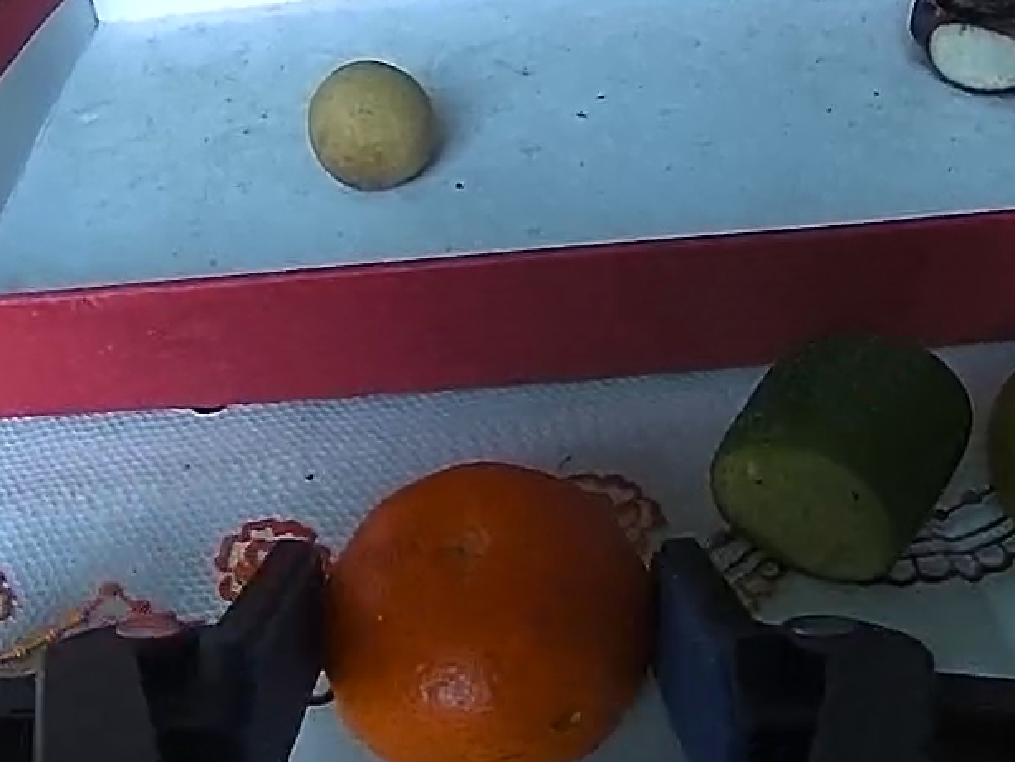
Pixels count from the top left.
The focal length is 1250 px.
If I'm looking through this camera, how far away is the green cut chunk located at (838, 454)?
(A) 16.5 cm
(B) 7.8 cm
A
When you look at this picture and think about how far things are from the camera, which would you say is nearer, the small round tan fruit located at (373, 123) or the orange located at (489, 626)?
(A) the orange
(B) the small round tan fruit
A
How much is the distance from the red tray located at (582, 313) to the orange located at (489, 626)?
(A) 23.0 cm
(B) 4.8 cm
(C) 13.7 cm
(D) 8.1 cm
D
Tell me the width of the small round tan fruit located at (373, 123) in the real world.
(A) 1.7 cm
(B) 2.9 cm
B
